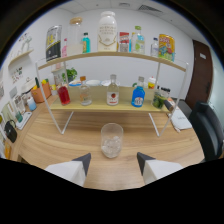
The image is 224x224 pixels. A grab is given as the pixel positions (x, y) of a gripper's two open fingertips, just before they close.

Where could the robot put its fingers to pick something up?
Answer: [[98, 136], [125, 137]]

